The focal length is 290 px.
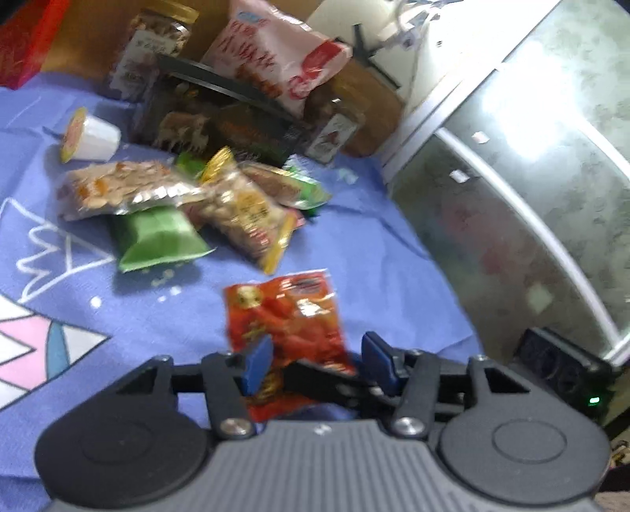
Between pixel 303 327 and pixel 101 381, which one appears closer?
pixel 101 381

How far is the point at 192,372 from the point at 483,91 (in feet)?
2.743

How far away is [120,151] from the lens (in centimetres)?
20.6

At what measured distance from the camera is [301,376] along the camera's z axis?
149 millimetres

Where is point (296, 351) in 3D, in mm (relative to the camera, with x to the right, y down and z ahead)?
(-14, 43, 154)

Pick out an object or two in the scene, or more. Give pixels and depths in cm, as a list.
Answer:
- frosted panel [523,130]: 51.7 cm

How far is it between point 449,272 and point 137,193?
25.99 inches

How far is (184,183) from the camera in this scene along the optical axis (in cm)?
18.4

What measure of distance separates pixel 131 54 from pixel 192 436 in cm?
42.2

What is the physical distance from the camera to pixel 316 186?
1.014 ft

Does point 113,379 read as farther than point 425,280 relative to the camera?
No

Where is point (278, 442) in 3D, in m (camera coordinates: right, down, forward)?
(-0.009, 0.037, 0.056)

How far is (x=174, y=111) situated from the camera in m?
0.224

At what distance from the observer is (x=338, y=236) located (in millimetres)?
373

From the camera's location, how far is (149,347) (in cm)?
13.1

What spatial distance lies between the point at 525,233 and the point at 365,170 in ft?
1.364

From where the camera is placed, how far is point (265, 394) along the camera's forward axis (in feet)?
0.493

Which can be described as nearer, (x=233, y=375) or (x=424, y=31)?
(x=233, y=375)
